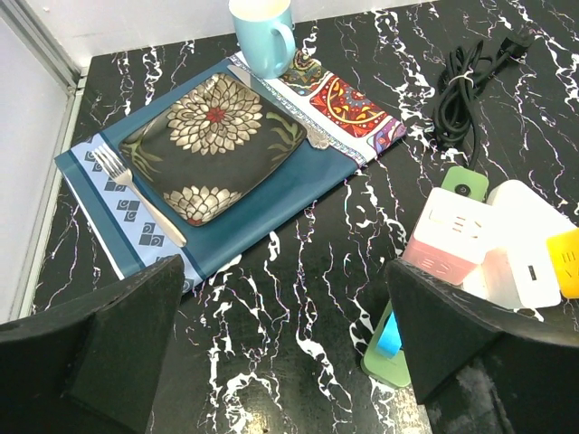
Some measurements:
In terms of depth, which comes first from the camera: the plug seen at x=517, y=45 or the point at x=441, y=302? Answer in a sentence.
That's the point at x=441, y=302.

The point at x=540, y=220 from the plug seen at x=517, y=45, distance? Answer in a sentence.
It's about 300 mm.

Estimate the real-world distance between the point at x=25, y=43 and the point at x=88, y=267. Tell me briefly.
approx 390 mm

